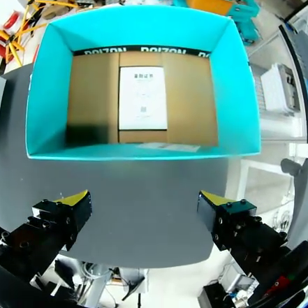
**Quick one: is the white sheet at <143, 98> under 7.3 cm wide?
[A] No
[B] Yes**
A

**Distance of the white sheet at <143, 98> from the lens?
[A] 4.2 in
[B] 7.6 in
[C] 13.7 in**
C

